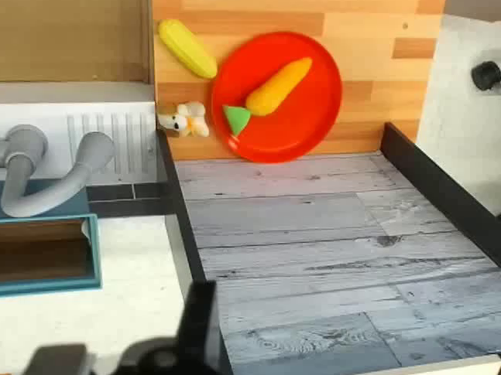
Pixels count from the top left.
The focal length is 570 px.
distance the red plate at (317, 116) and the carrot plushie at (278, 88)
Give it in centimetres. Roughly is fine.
About 8 cm apart.
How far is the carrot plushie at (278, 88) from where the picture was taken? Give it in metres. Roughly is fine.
Approximately 0.76 m.
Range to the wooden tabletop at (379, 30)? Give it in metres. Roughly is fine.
About 0.77 m.
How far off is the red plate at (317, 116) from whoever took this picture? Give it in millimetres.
I'd say 802 mm.
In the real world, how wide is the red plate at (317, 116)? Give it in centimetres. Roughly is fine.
Maybe 18 cm.
